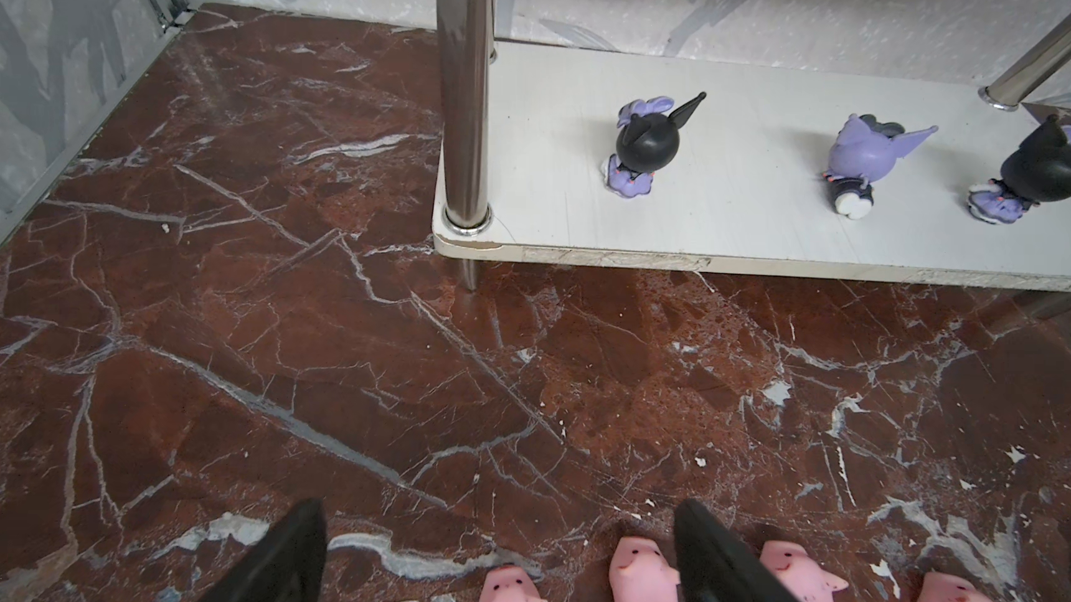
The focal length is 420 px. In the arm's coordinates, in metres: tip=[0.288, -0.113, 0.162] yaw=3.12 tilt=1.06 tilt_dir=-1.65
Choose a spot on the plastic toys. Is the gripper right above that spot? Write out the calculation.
Plastic toys: at (645, 143)
Where the gripper would land: (472, 558)
Offset right in the image: about 0.087 m
Offset up in the image: about 0.186 m
Image right, in the arm's axes = (cos(yaw), sin(yaw)) = (cos(3.12), sin(3.12)) = (-1.000, 0.022)
Image up, in the arm's axes = (-sin(yaw), cos(yaw)) = (-0.022, -1.000)
Move = offset right * image right + offset up * image up = 0.087 * (-1.000, 0.022) + 0.186 * (-0.022, -1.000) = (-0.091, -0.184) m
Target = tip + move = (0.288, -0.113) + (-0.091, -0.184) = (0.197, -0.297) m
Length of the move = sqrt((-0.091)^2 + (-0.184)^2) = 0.205 m
Lined up (within 0.02 m)? 0.205 >= 0.02, so no
